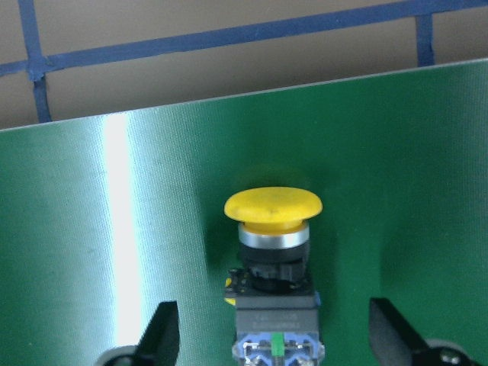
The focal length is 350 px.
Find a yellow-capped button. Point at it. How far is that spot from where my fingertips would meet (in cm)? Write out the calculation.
Where the fingertips would meet: at (272, 313), depth ~ 16.0 cm
Yellow-capped button: at (268, 210), depth ~ 14.6 cm
Forward = object depth - fingertip depth = 14.6 - 16.0 = -1.4 cm
Right of the fingertips ~ -0.2 cm
Down from the fingertips ~ -4.8 cm
Distance = sqrt(forward**2 + right**2 + down**2) = sqrt((-1.4)**2 + (-0.2)**2 + (-4.8)**2) = 5.0 cm
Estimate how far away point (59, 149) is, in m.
0.17
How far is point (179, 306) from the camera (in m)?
0.17
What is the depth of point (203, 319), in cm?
17.3
